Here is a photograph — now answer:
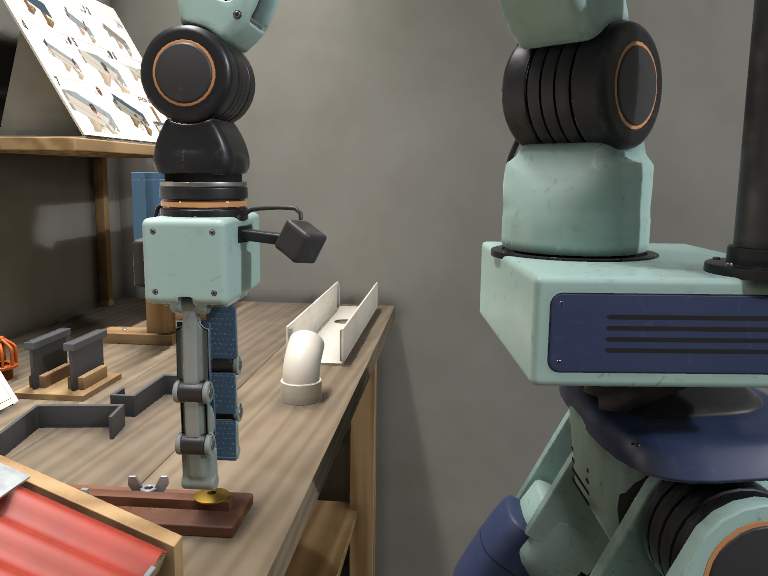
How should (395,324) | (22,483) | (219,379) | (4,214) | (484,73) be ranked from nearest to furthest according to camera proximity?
(22,483)
(219,379)
(4,214)
(484,73)
(395,324)

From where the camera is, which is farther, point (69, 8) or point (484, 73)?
point (484, 73)

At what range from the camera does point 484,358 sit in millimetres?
1522

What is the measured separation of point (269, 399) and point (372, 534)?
30.06 inches

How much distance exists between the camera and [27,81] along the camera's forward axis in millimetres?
1086

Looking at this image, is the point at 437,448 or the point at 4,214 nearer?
the point at 4,214

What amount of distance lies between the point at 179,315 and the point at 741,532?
1.048 metres

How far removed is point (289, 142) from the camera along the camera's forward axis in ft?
4.896

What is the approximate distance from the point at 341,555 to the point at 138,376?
0.587 meters

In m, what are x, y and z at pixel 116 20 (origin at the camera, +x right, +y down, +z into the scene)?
(-0.511, -0.511, 1.372)

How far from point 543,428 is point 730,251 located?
105.7 cm

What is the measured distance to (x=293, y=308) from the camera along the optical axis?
147.0 centimetres

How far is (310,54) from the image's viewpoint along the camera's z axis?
1.460m

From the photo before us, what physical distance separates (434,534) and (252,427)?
93.9 cm

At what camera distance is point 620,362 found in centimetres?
51.0

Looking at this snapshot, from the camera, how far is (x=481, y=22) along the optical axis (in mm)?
1418

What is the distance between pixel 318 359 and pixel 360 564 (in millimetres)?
836

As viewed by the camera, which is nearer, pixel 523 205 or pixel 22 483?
pixel 22 483

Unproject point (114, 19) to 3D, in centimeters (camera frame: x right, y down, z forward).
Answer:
(-51.1, -51.0, 136.5)

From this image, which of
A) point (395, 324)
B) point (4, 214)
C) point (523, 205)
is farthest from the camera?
point (395, 324)

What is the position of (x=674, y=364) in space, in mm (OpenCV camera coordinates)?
(206, 54, 511)

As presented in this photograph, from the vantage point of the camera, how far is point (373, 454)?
149.9 centimetres

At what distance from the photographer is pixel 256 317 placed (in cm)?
137.5
